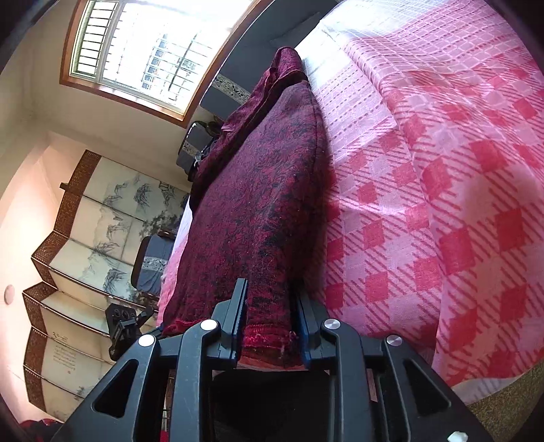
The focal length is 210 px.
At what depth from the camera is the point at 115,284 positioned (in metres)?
1.532

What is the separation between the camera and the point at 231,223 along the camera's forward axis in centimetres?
22.3

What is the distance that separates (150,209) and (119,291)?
3.030ft

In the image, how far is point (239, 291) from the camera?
0.328 ft

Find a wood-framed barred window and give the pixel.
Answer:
(149, 51)

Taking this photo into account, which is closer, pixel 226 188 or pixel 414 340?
pixel 414 340

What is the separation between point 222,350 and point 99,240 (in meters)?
2.348

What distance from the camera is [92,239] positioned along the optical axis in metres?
1.581

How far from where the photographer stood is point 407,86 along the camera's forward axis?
0.254 ft

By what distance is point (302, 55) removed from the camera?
1.099 feet

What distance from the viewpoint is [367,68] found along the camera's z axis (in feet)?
0.362

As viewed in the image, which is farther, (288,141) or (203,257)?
(203,257)

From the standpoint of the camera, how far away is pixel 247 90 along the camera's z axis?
47.94 inches

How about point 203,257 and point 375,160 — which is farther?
point 203,257

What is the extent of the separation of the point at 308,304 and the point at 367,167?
0.085 meters

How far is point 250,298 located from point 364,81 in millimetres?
193

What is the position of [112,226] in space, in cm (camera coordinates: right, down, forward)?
(-164.9, -4.5, 172.7)

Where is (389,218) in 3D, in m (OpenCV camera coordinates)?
(0.057, -0.006, 0.089)
